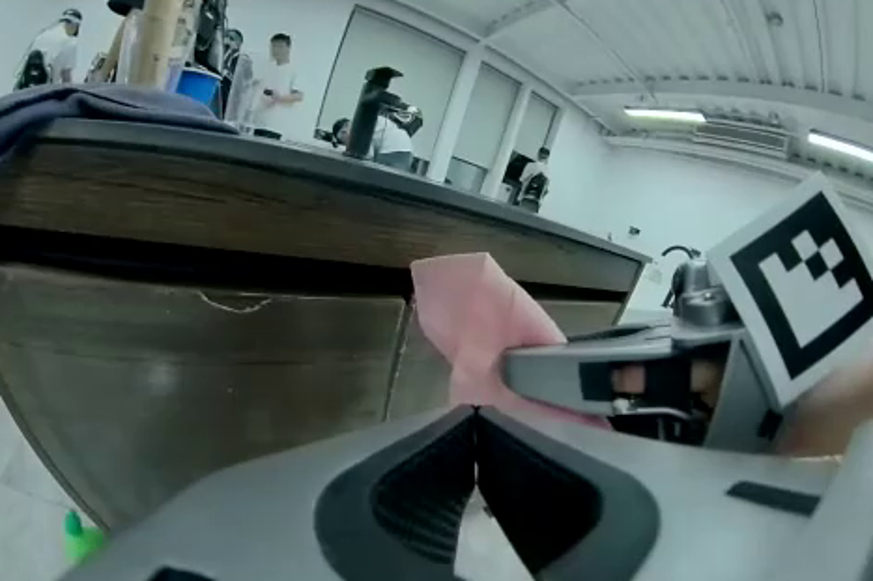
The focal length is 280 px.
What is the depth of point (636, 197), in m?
4.314
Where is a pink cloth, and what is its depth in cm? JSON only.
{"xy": [472, 311], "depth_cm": 18.6}
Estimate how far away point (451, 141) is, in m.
3.610
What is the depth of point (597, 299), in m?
0.389
